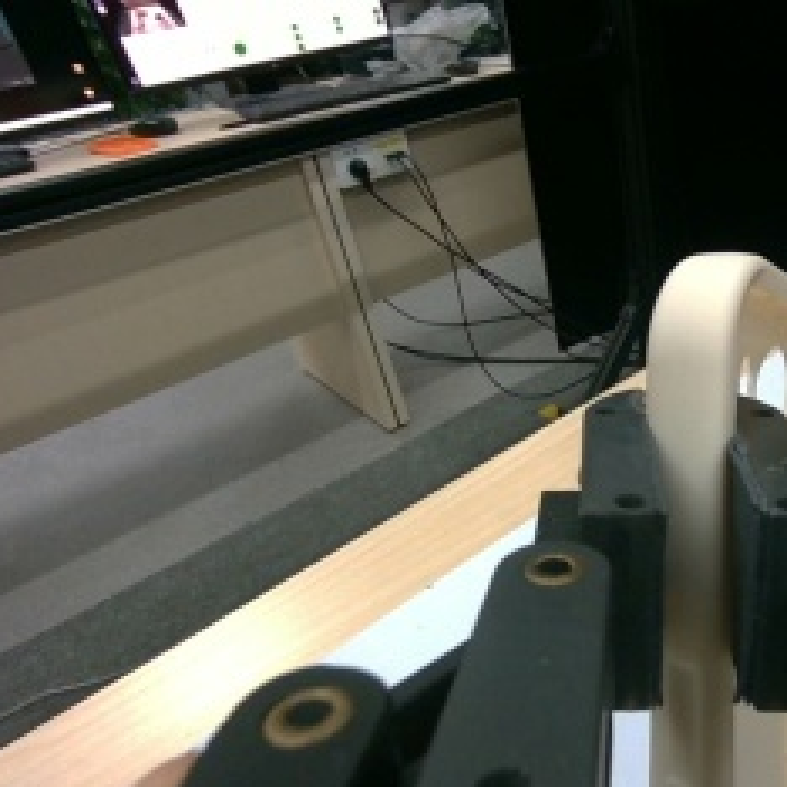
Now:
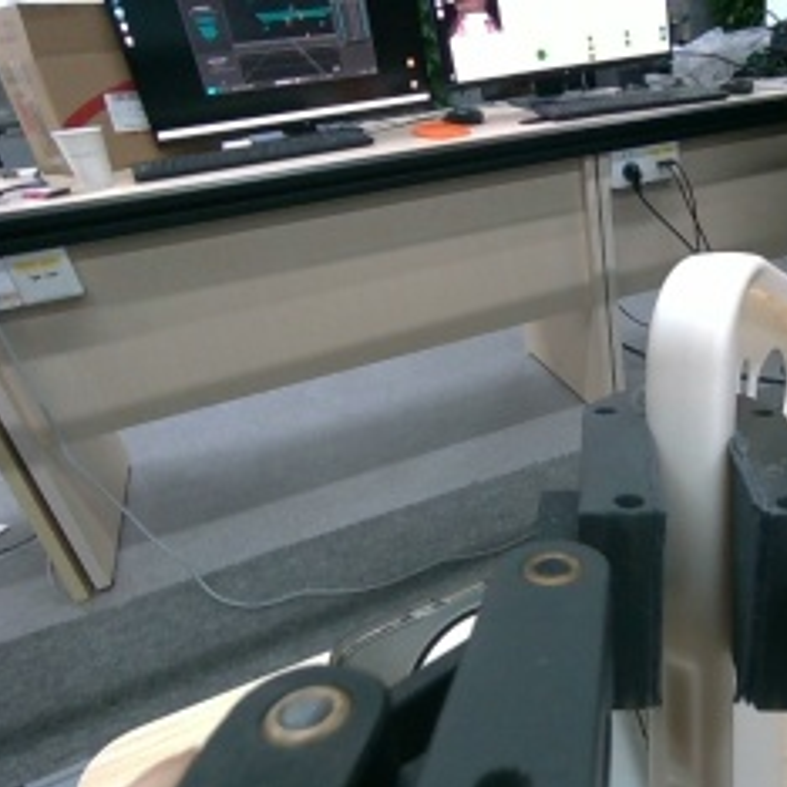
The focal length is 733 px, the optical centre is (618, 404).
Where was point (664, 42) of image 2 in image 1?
[380, 25]
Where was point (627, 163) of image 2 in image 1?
[351, 160]
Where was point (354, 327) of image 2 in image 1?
[57, 382]
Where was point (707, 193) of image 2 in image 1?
[445, 183]
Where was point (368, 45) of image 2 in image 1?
[13, 51]
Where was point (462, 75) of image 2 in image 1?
[147, 79]
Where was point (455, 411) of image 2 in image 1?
[223, 449]
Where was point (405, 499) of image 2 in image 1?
[168, 558]
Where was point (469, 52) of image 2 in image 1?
[149, 51]
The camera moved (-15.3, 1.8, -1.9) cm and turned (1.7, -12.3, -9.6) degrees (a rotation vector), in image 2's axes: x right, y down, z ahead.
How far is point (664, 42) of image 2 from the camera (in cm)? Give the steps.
Match in image 1: (380, 25)
Lens distortion: small
With the camera's turn undone = (380, 25) rotated by (-1.7, 12.3, 9.6) degrees = (607, 45)
Disparity in x = 607 − 664 = -57 px
Pixels from centre = 607 − 618 = -11 px
Depth = (focal length × move right − pixels from centre × move ahead) ÷ disparity = (733 × (-15.3) − (-11) × (-1.9)) ÷ (-57) = (-11214.9 − 20.9) ÷ (-57) = -11235.8 ÷ (-57) = 197.1 cm
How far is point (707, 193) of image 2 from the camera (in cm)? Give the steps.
Match in image 1: (445, 183)
Lens distortion: small
With the camera's turn undone = (445, 183) rotated by (-1.7, 12.3, 9.6) degrees = (642, 199)
Disparity in x = 642 − 707 = -65 px
Pixels from centre = 642 − 618 = 24 px
Depth = (focal length × move right − pixels from centre × move ahead) ÷ disparity = (733 × (-15.3) − 24 × (-1.9)) ÷ (-65) = (-11214.9 − (-45.6)) ÷ (-65) = -11169.3 ÷ (-65) = 171.8 cm
